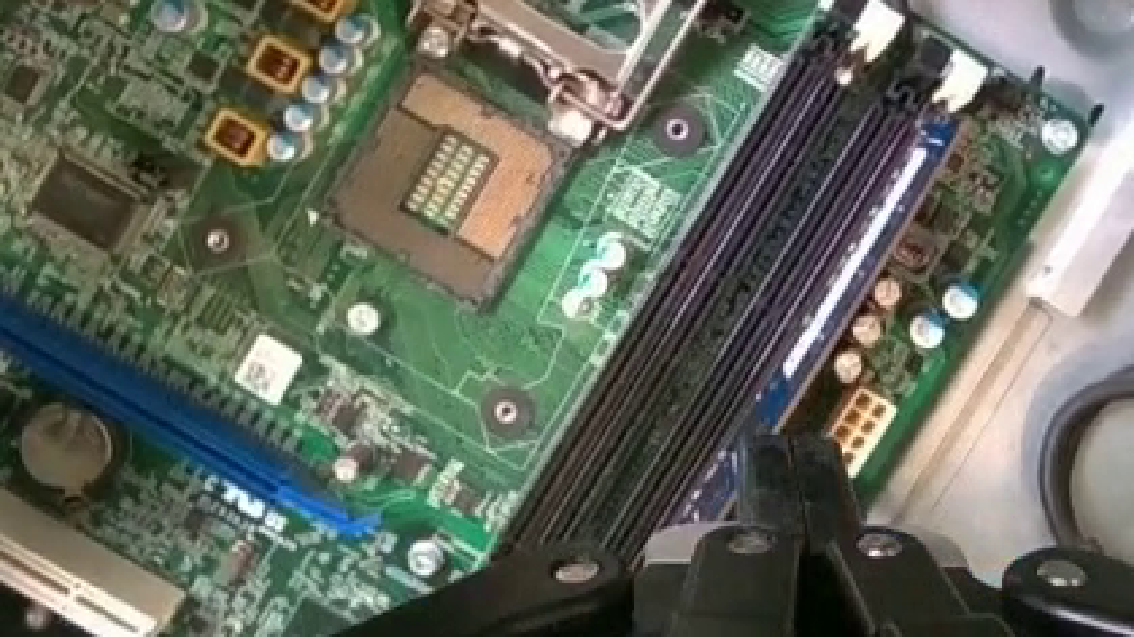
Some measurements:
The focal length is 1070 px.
Operator: Would a 3 cm slot accommodate the square chip socket located at column 457, row 168 widthwise? (Y/N)
Robot: N
Operator: Estimate how far from the lens the ram located at column 854, row 263 is.
Robot: around 22.1 cm
Operator: Roughly how far is the green board located at column 257, row 4 from the ram located at column 854, row 263 in the actual scene?
Robot: around 14.2 cm
